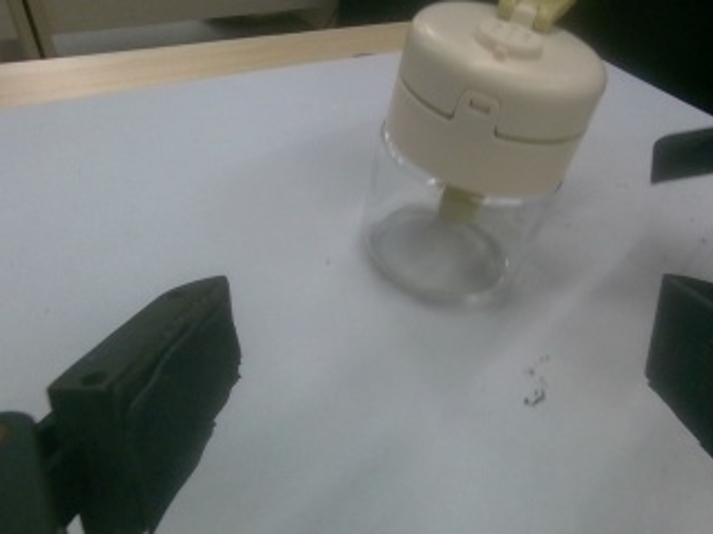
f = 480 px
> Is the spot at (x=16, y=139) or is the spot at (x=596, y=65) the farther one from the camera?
the spot at (x=16, y=139)
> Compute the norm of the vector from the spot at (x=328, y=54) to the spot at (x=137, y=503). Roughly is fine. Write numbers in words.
forty-seven centimetres
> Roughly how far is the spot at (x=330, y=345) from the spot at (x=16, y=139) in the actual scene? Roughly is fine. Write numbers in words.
twenty-one centimetres
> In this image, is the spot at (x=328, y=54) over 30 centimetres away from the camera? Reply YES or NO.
YES
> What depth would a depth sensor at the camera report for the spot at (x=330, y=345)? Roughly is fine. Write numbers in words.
twenty-one centimetres
